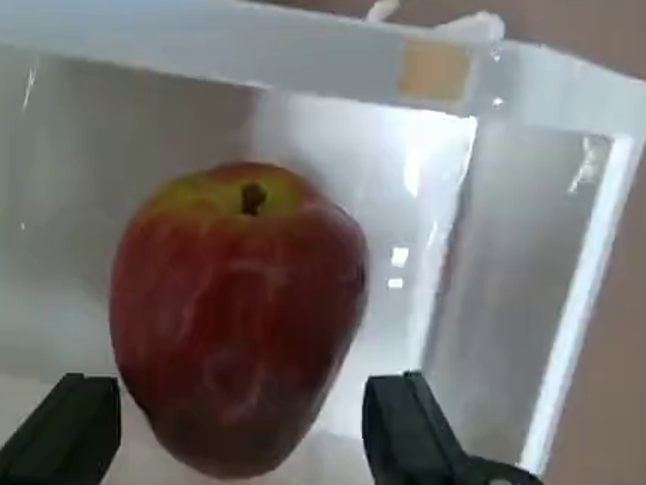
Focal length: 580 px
1. 70 mm — is the apple @ (237, 318) closer than that to the camera?
Nope.
2. How far does point (90, 48) lie from the point of view of this shot in millimeters? Just the number.
81
3. What's the distance to point (580, 259) from the camera position in millimeters? Just the number.
141
4. camera to point (627, 168) distance pls
Answer in millimeters. Just the number.
136
5. How much farther from the camera is point (317, 409) than point (483, 45) in millimeters? Just the number.
77
6. Is the separation between point (382, 328) and the camera under 500 mm?
Yep.
7. Checking: how far is point (160, 166) from my camera right now in millimeters? Just the number.
194
8. Kindly provide the distance between point (580, 259) and the apple @ (237, 318). Answer in millimeters. Just the number.
82
